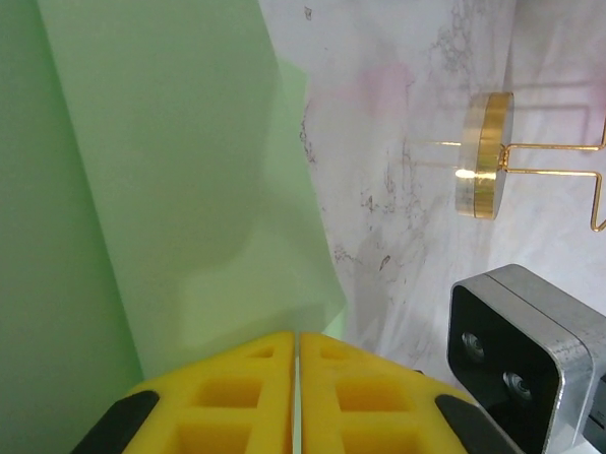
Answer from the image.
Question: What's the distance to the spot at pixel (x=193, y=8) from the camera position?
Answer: 71 mm, roughly.

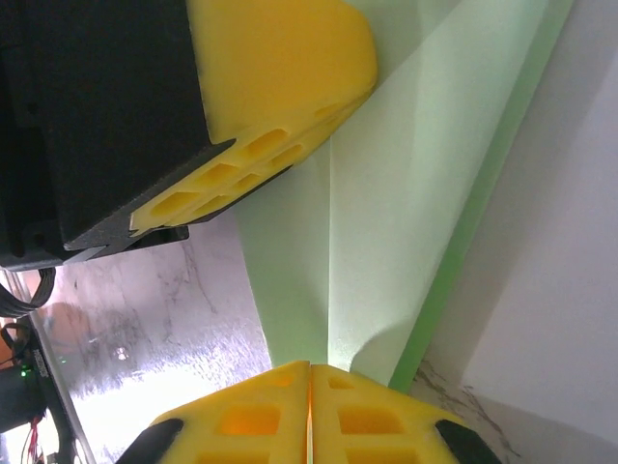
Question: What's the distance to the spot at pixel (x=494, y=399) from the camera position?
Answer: 76 mm, roughly.

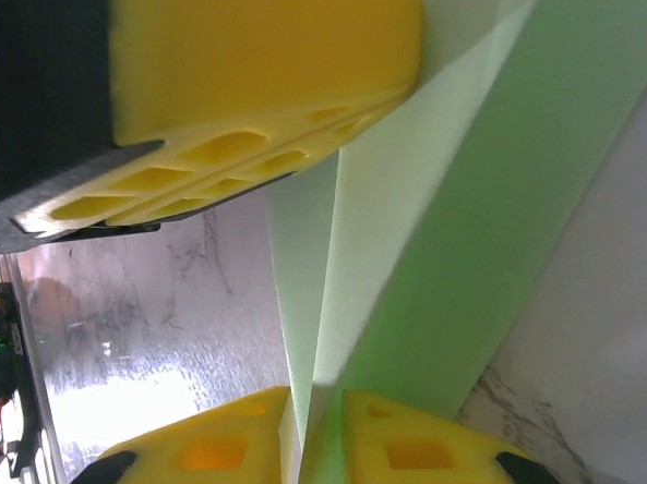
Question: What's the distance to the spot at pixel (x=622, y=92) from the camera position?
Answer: 64 mm, roughly.

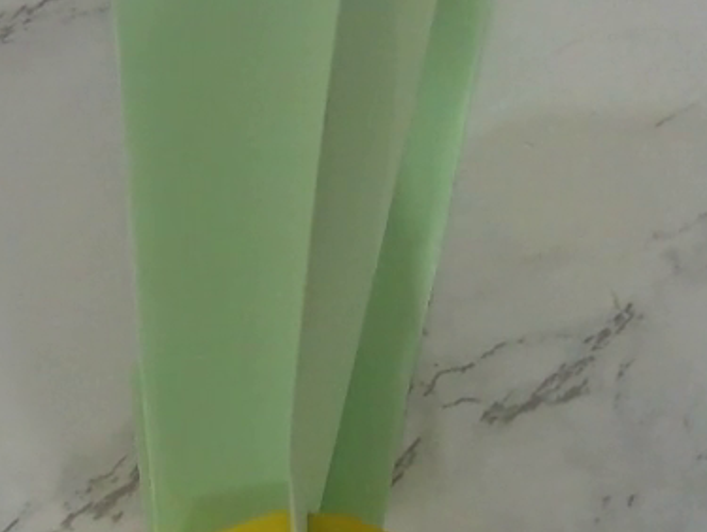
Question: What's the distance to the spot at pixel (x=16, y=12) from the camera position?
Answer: 127 mm, roughly.

